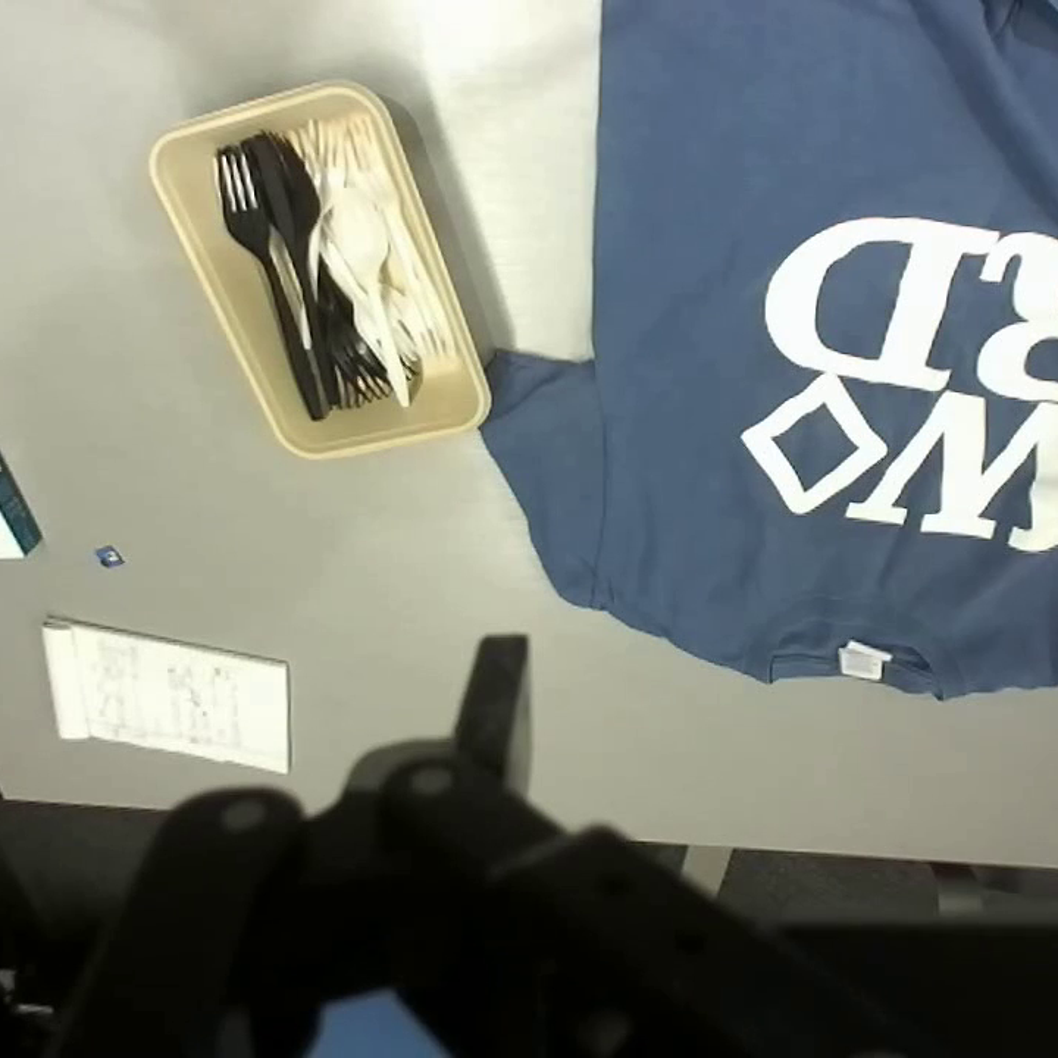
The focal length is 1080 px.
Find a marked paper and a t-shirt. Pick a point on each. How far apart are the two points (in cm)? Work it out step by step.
Marked paper: pixel (168, 692), depth: about 94.8 cm
T-shirt: pixel (941, 353), depth: about 68.3 cm
Offset across the image: about 65.0 cm
Depth offset = 94.8 - 68.3 = 26.5 cm
Total distance = sqrt(offset across the image^2 + depth offset^2) = sqrt(65.0^2 + 26.5^2) = 70.2 cm
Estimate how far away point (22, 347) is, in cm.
76.6
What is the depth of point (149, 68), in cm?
64.5
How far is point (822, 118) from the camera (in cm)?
61.6
